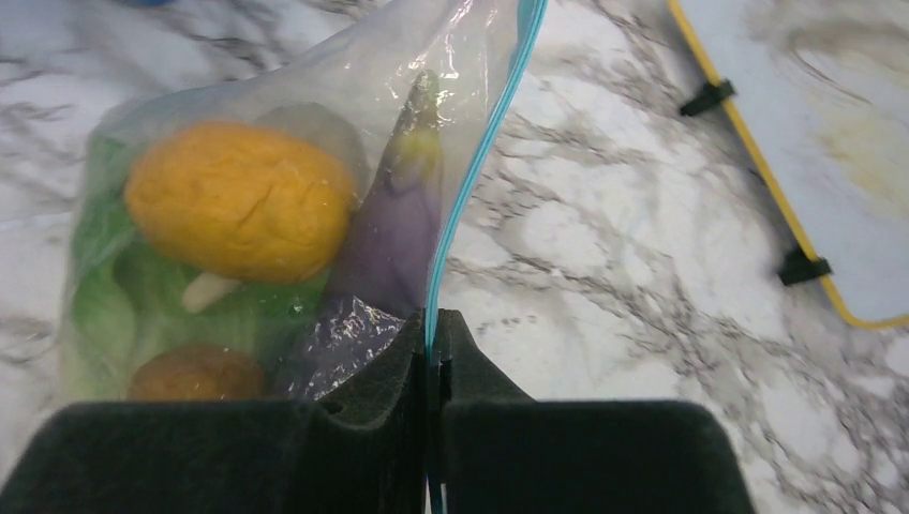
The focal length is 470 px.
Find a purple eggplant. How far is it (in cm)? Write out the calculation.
Pixel: (373, 293)
Edge pixels: (349, 230), (428, 269)
Size in pixels = √((428 − 349)² + (269 − 230)²) = 88 px
Real size ≈ 3.4 cm
Depth = focal length × real size / size in pixels = 470 × 3.4 / 88 = 18.2 cm
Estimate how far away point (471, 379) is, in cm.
8.7
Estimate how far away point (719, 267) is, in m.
0.354
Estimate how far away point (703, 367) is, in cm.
34.9
